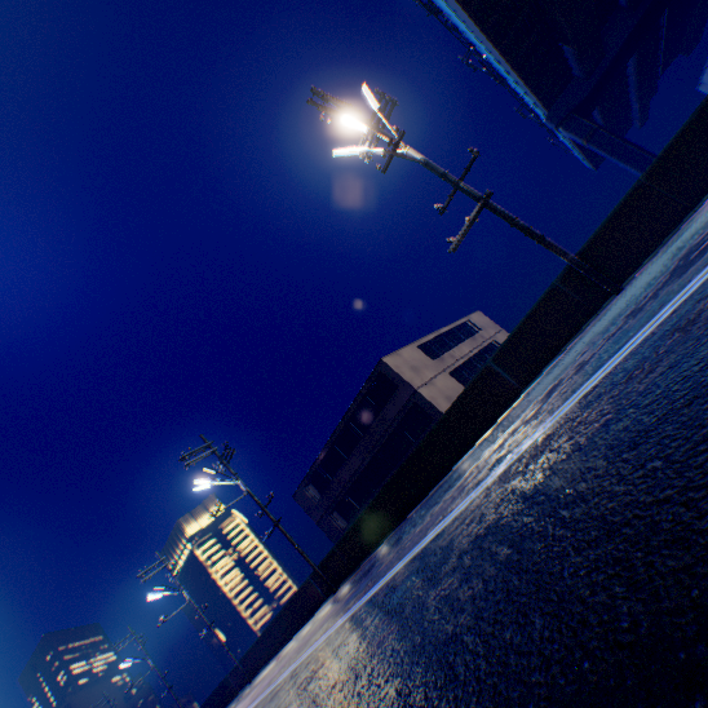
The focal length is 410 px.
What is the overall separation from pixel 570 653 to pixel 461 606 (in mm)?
1121

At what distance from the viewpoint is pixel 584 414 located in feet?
9.76

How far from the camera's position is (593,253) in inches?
390

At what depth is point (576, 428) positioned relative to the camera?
2.84m

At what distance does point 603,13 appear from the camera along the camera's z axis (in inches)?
1304

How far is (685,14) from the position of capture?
183 ft

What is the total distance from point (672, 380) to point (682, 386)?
19cm

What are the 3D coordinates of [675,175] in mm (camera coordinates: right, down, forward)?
(6922, -3851, 8720)

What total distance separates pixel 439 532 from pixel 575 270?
829 centimetres

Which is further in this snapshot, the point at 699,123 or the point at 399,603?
the point at 699,123

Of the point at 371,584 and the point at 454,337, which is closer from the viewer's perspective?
the point at 371,584

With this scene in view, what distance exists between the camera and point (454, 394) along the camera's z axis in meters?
27.2

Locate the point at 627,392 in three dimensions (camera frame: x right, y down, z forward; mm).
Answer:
(1644, 227, 2442)

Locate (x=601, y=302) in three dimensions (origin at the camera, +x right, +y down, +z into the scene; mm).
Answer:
(6134, -1267, 10068)

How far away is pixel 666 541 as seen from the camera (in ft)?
3.44

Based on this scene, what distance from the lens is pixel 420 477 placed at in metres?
14.5

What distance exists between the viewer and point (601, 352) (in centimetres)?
465

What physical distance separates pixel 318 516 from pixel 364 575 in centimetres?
2514

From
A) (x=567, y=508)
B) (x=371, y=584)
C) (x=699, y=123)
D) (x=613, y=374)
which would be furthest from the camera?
(x=699, y=123)

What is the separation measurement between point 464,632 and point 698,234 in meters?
6.00

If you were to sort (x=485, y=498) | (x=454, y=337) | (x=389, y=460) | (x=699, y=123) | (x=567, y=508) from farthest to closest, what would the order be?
(x=454, y=337) > (x=389, y=460) > (x=699, y=123) > (x=485, y=498) > (x=567, y=508)

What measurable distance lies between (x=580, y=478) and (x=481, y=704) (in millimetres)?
1137

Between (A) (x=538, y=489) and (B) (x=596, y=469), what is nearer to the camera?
(B) (x=596, y=469)
